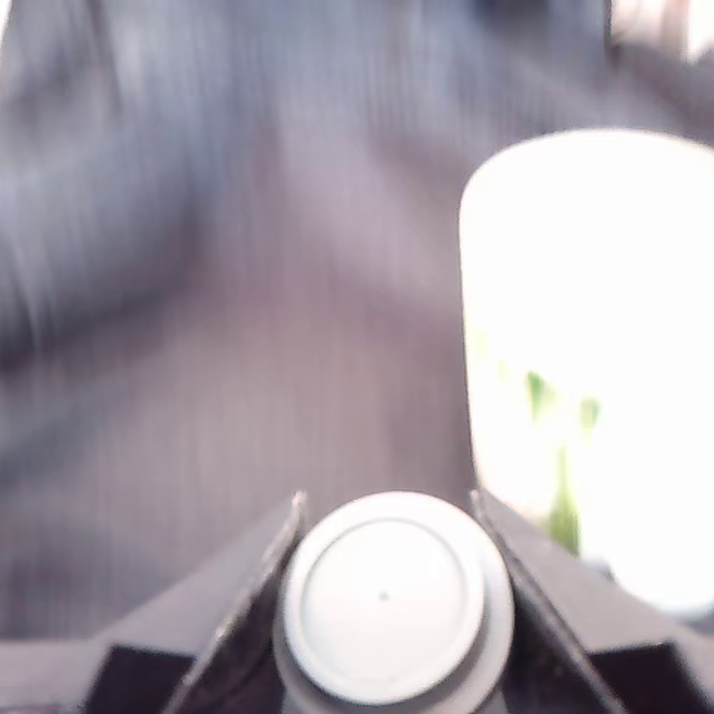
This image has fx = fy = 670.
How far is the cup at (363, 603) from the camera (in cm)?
9.2
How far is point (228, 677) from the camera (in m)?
0.086
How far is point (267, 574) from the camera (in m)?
0.100
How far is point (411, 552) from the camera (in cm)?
9.8
